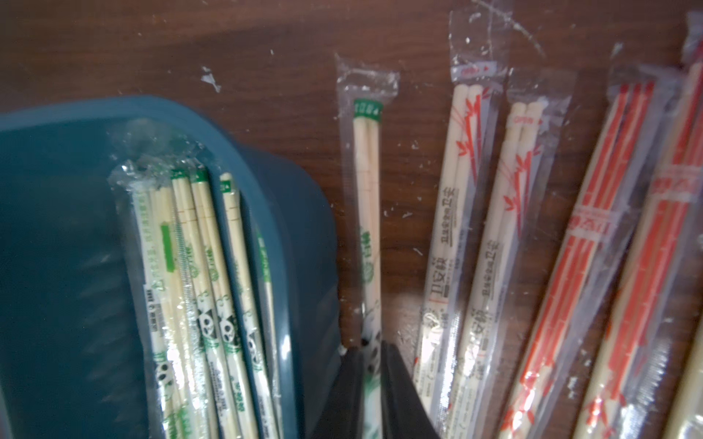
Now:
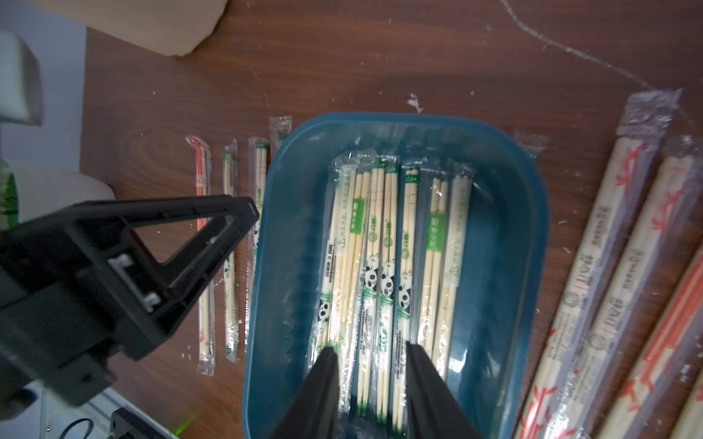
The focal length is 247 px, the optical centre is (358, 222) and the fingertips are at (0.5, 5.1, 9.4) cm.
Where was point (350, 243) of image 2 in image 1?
[170, 283]
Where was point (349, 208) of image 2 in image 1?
[155, 239]
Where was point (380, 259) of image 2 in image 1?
[211, 298]
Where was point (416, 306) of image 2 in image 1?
[263, 354]
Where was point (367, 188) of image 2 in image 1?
[171, 208]
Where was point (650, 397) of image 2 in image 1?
[533, 427]
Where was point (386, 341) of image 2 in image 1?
[242, 398]
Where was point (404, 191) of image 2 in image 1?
[222, 204]
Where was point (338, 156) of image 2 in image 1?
[111, 172]
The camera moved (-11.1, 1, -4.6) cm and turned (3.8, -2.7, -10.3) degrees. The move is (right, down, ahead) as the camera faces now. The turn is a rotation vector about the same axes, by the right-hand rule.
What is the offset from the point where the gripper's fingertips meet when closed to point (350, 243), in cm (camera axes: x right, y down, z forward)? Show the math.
Match in image 1: (170, 283)
Lens distortion: small
With the camera's turn undone = (170, 283) rotated by (-3.8, 2.7, 10.3) degrees = (176, 265)
Shift in x = 176 - 350 = -174 px
Pixels from centre = 176 - 358 = -182 px
Depth = (focal length × move right - pixels from centre × move ahead) / shift = (247 × (-11.1) - (-182) × (-4.6)) / (-174) = (-2741.7 - 837.2) / (-174) = -3578.9 / (-174) = 20.6 cm
Right of the camera ≈ -0.6 cm
Down from the camera ≈ 1.6 cm
Offset = (right, down, depth) - fingertips = (-0.6, 1.6, 20.6) - (0.5, 5.1, 9.4) = (-1.1, -3.5, 11.2) cm
If I closed now, would that point be between the fingertips? no
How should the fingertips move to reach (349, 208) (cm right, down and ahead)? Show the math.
Match in image 1: (155, 239)
Lens distortion: small
With the camera's turn undone = (155, 239) rotated by (-3.8, 2.7, 10.3) degrees = (172, 220)
Shift in x = 172 - 349 = -177 px
Pixels from centre = 172 - 358 = -186 px
Depth = (focal length × move right - pixels from centre × move ahead) / shift = (247 × (-11.1) - (-186) × (-4.6)) / (-177) = (-2741.7 - 855.6) / (-177) = -3597.3 / (-177) = 20.3 cm
Right of the camera = (x - centre x) × depth / focal length = (349 - 358) × 20.3 / 247 = -0.7 cm
Down from the camera = (y - centre y) × depth / focal length = (208 - 222) × 20.3 / 247 = -1.2 cm
Offset = (right, down, depth) - fingertips = (-0.7, -1.2, 20.3) - (0.5, 5.1, 9.4) = (-1.2, -6.3, 10.9) cm
If I closed now, would that point be between the fingertips? no
